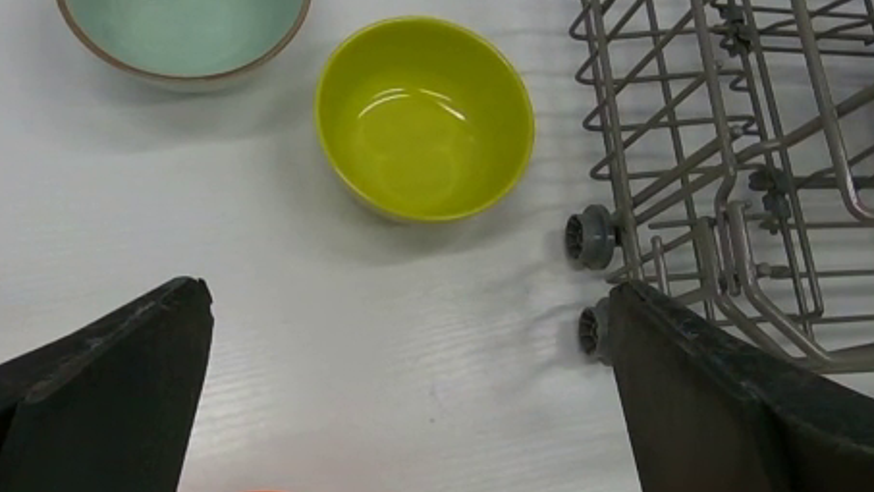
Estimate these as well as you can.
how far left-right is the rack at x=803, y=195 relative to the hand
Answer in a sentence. Centering the tool tip on the rack calls for a sideways translation of 9.1 inches right.
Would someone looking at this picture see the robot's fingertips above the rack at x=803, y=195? No.
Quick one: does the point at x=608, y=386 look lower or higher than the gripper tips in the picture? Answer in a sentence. The point at x=608, y=386 is lower in the picture.
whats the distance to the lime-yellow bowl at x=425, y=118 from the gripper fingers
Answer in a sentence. Measured from the fingertips, the lime-yellow bowl is 11.2 inches away.
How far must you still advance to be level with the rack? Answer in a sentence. Along where the gripper points, the separation between its tips and the rack is 8.5 inches.
